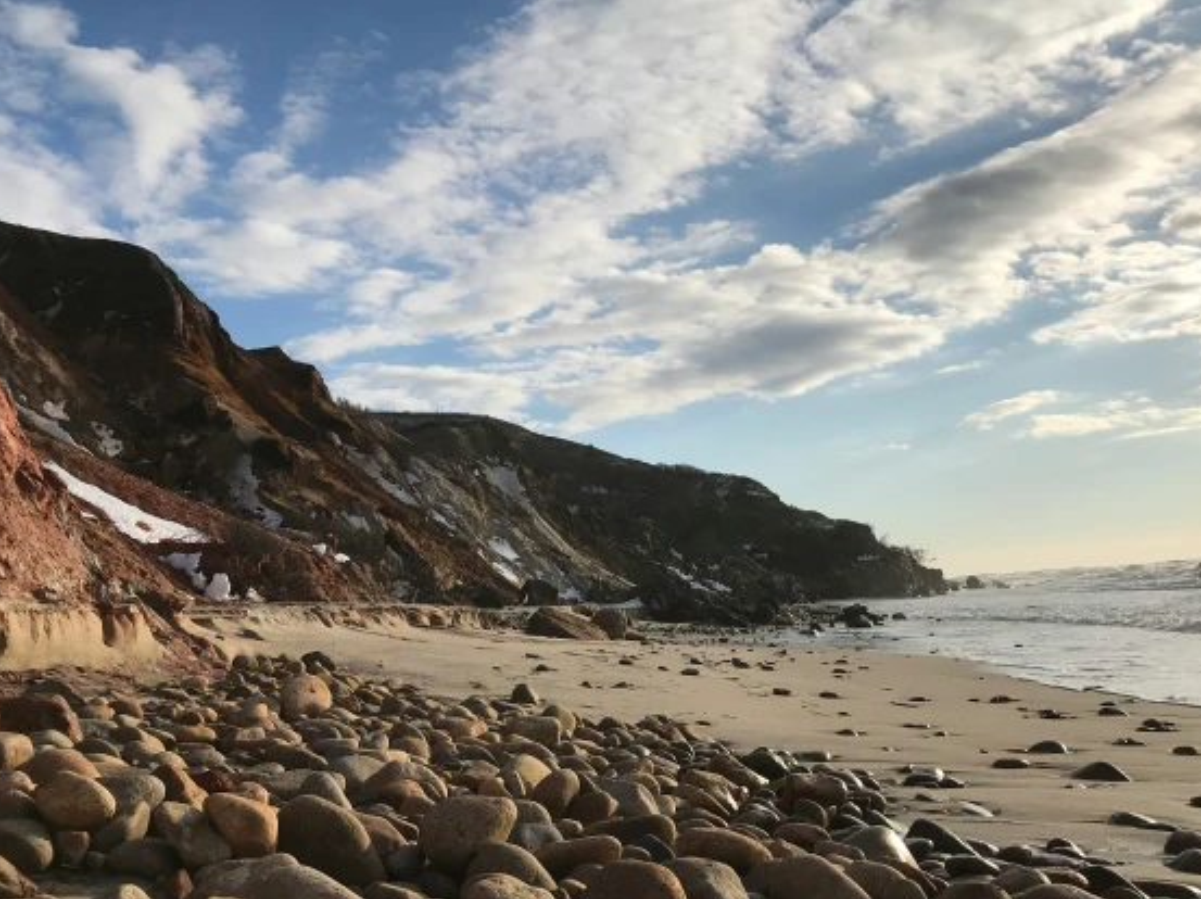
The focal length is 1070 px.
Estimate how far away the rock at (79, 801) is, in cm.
339.8
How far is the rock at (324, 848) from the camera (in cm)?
343.0
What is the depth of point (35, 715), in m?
5.059
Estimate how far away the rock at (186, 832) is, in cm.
341.0
